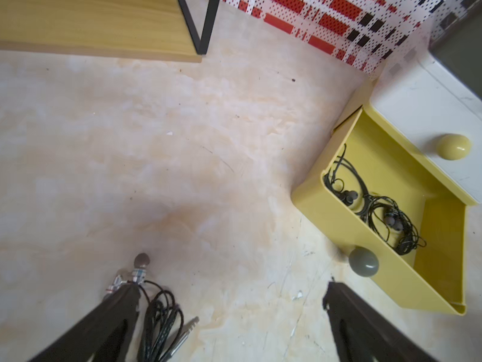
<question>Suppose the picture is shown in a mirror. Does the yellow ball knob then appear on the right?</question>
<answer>No.</answer>
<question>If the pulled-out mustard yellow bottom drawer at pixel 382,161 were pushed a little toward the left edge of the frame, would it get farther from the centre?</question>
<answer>No.</answer>
